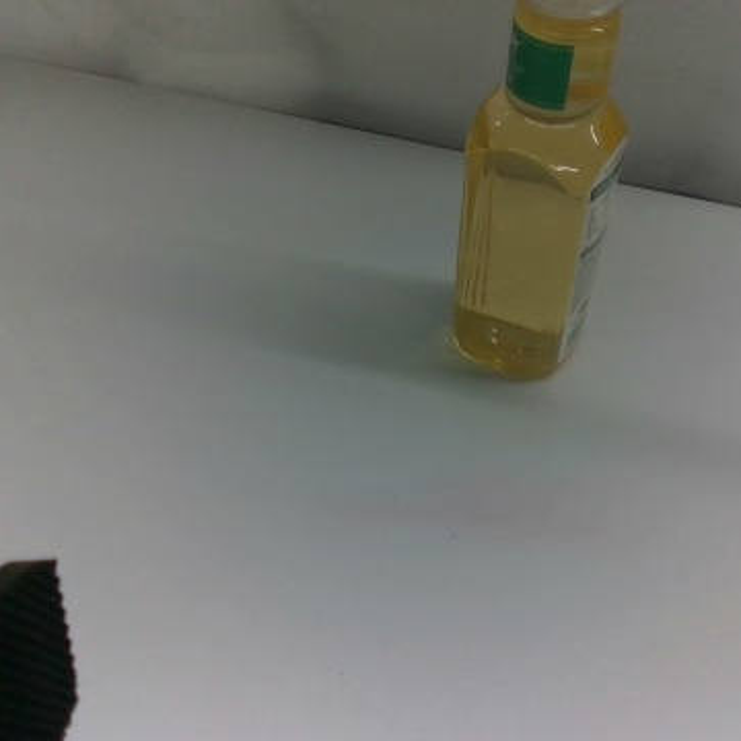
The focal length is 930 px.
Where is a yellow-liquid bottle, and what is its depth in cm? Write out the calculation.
Position in the image: (546, 136)
Endpoints: (465, 165), (608, 199)
Size in the image = sqrt((608 - 465)^2 + (199 - 165)^2) = 147 px
Physical size: about 6.0 cm
Depth = focal length * physical size / size in the image = 930 * 6.0 / 147 = 38.0 cm
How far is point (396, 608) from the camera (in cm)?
37.6
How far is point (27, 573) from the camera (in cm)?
11.0
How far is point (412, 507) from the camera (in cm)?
40.9
